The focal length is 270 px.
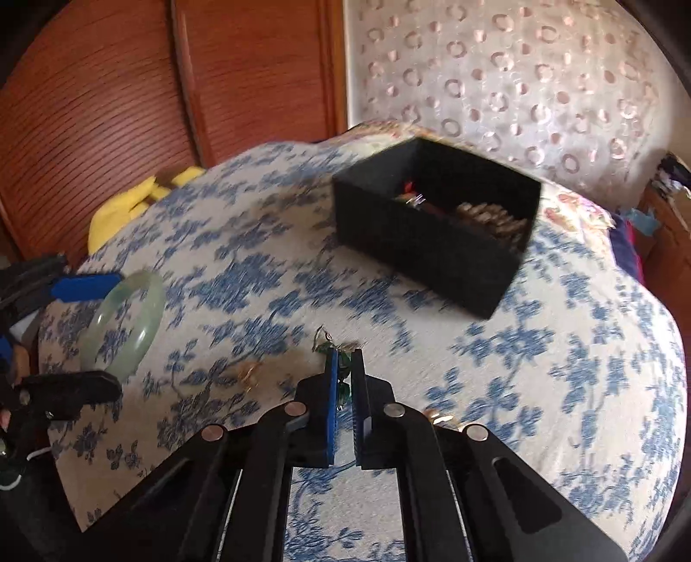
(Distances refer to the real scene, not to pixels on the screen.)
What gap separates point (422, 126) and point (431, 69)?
49.2 centimetres

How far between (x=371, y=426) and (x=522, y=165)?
2.123m

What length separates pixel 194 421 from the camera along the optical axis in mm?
119

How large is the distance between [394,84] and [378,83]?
5.70 inches

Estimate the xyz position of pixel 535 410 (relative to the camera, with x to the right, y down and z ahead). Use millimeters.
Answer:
(109, 67, 111)

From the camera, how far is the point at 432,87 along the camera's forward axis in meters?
1.453

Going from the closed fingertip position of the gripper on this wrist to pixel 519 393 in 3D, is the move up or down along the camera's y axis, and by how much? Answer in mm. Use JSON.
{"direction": "down", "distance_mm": 21}

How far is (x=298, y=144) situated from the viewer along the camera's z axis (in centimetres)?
37.6

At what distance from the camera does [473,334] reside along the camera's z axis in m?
0.147

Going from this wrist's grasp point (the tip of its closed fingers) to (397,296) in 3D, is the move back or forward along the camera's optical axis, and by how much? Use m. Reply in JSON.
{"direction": "forward", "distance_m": 0.040}

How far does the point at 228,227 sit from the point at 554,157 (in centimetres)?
207.7

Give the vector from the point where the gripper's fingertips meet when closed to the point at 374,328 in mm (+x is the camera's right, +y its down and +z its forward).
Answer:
(17, -15, 26)

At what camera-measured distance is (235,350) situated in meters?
0.149

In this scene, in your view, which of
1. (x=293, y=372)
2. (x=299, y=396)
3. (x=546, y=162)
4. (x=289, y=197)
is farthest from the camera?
(x=546, y=162)

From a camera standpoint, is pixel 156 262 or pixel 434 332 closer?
pixel 434 332

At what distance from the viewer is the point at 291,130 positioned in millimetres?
1001

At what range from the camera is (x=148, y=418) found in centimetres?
11.7

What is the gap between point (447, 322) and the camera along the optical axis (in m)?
0.154

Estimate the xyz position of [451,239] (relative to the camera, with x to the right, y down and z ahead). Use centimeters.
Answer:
(5.7, -2.8, 13.3)

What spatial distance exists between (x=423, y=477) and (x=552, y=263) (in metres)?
0.223

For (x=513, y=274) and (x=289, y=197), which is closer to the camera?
(x=513, y=274)

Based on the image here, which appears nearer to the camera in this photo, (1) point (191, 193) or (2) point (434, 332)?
(2) point (434, 332)

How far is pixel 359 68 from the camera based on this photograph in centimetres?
160.3

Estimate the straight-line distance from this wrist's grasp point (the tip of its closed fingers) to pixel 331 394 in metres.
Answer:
0.041

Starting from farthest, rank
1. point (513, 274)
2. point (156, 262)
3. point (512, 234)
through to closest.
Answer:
point (156, 262) → point (512, 234) → point (513, 274)

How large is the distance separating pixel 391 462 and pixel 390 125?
143.6 centimetres

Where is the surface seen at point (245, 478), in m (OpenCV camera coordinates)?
(-0.024, 0.045, 0.050)
